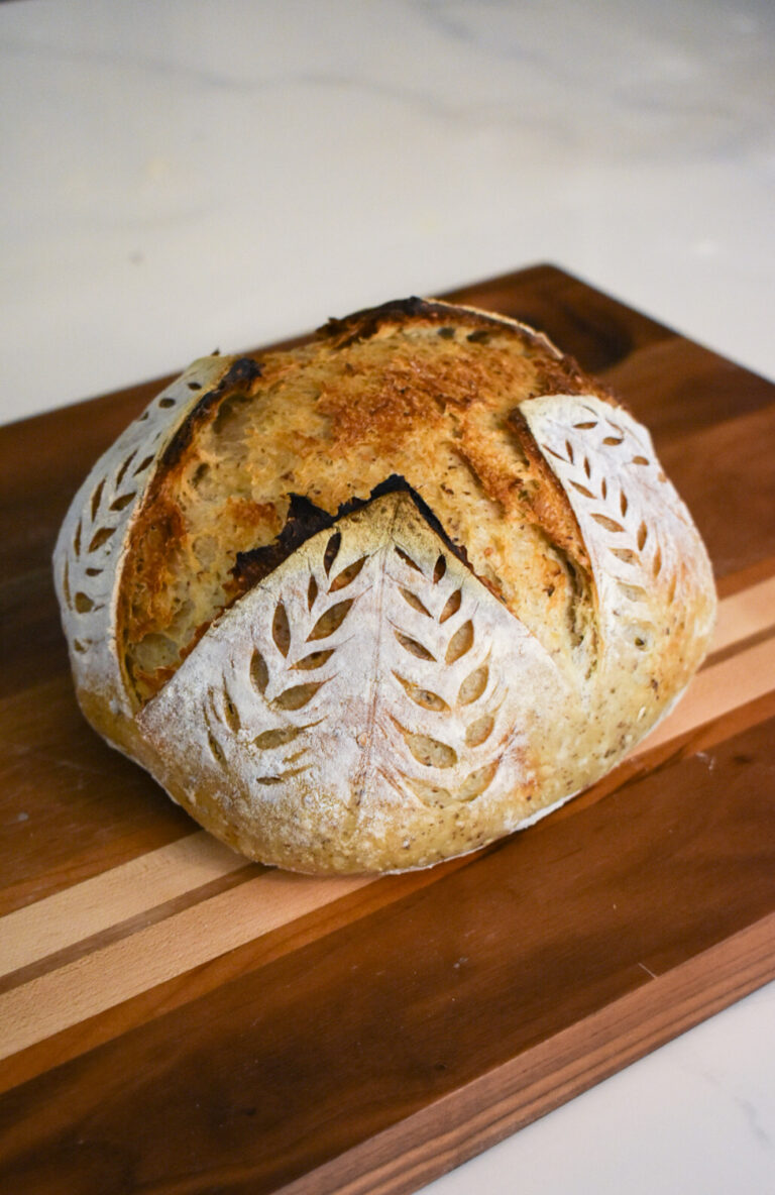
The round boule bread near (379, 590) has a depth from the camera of 64.8 centimetres.
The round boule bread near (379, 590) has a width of 22.0 centimetres.
